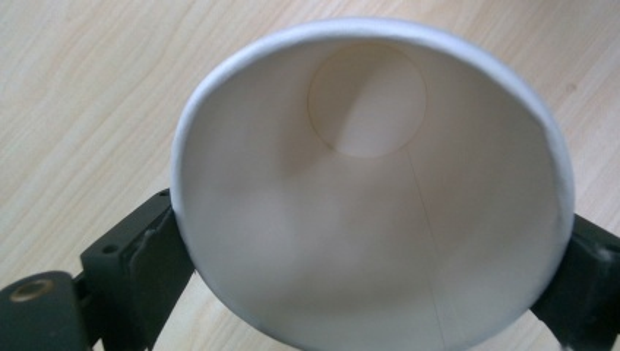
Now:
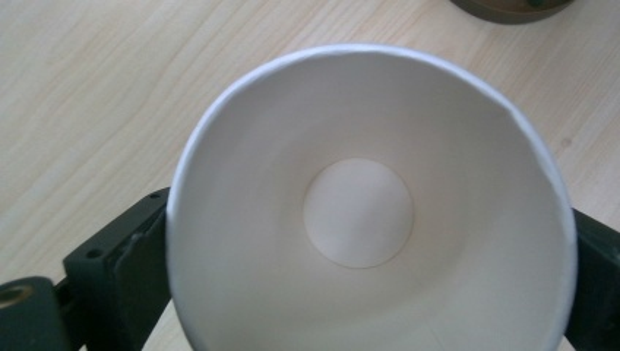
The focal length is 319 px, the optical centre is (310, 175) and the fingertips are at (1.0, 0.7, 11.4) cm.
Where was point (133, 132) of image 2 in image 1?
[153, 85]
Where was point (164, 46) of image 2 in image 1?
out of view
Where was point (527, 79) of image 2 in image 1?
[535, 25]
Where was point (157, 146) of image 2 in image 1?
[176, 98]
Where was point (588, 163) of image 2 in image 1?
[592, 107]
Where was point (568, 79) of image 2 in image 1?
[577, 24]
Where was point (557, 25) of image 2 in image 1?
out of view
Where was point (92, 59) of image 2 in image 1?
[110, 14]
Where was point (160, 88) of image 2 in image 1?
[176, 41]
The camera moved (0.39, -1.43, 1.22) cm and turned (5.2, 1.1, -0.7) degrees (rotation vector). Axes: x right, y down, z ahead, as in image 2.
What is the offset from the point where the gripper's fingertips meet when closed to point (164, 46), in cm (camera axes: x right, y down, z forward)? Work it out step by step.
Same point in image 1: out of view, so can't triangulate
Depth by eye ≈ 19.5 cm
Right of the camera = (x − centre x) × depth ÷ focal length = (164 − 310) × 19.5 ÷ 319 = -8.9 cm
Down from the camera = (y − centre y) × depth ÷ focal length = (46 − 175) × 19.5 ÷ 319 = -7.9 cm
From the fingertips = (right, down, depth) − fingertips = (-8.9, -7.9, 19.5) − (1.0, 0.7, 11.4) = (-9.9, -8.6, 8.1) cm
Is that point where the fingertips would close? no
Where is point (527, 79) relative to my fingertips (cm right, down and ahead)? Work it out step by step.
Same point in image 1: (535, 25)
Lens distortion: small
With the camera's turn undone = (535, 25) rotated by (-5.2, -1.1, 0.7) degrees = (520, 63)
Disparity in y = 63 − 79 = -16 px
Pixels from centre = 63 − 175 = -112 px
Depth = (focal length × move down − pixels from centre × move ahead) ÷ disparity = (319 × (-1.43) − (-112) × 1.22) ÷ (-16) = (-456.17 − (-136.64)) ÷ (-16) = -319.53 ÷ (-16) = 20.0 cm
Right of the camera ≈ 13.8 cm
Down from the camera ≈ -6.1 cm
From the fingertips = (right, down, depth) − fingertips = (13.8, -6.1, 20.0) − (1.0, 0.7, 11.4) = (12.8, -6.8, 8.6) cm
Is that point where the fingertips would close? no
